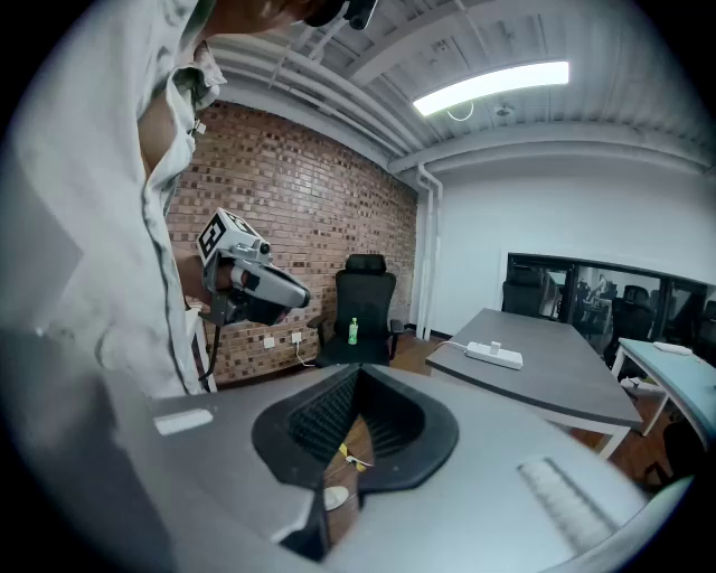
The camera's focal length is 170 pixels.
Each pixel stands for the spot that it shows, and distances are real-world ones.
distance the spot at 418,189 and the spot at 321,292
Roughly 7.1 feet.

Depth of the spot at 429,202 from the viewer?
Approximately 6.8 feet.

What depth does the camera see the spot at 282,210 at?
3.8 feet or so.

The spot at 321,292 or the spot at 279,348: which one is nearer the camera?
It's the spot at 279,348.

